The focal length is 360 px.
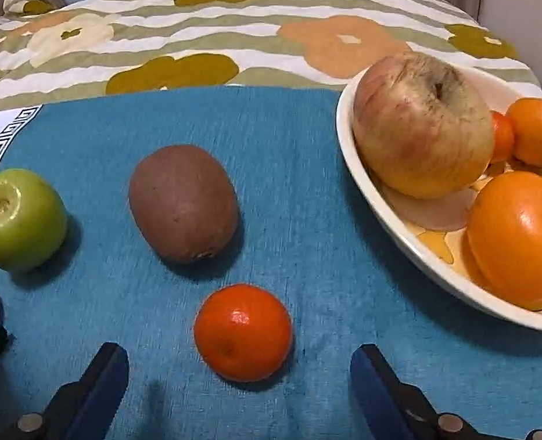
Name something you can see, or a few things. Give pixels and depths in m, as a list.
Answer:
- small orange mandarin (242, 331): 0.116 m

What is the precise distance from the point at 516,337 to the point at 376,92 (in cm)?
13.5

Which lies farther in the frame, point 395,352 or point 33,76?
point 33,76

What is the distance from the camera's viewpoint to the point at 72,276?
16.3 cm

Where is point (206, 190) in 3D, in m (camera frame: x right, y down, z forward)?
(-0.028, -0.013, 0.153)

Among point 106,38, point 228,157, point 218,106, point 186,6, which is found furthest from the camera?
point 186,6

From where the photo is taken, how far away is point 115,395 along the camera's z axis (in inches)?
3.53

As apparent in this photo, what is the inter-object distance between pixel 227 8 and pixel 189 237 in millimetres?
853

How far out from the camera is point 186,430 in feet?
0.40

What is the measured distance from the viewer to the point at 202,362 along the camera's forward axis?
0.454ft

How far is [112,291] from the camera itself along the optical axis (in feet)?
0.52

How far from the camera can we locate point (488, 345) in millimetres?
139

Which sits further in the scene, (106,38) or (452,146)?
(106,38)

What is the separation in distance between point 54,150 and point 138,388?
0.19 metres

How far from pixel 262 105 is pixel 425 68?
5.10 inches

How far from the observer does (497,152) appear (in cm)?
18.2

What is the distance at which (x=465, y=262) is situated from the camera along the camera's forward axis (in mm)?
159

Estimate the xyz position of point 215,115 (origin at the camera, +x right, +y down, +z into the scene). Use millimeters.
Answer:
(-37, -73, 238)
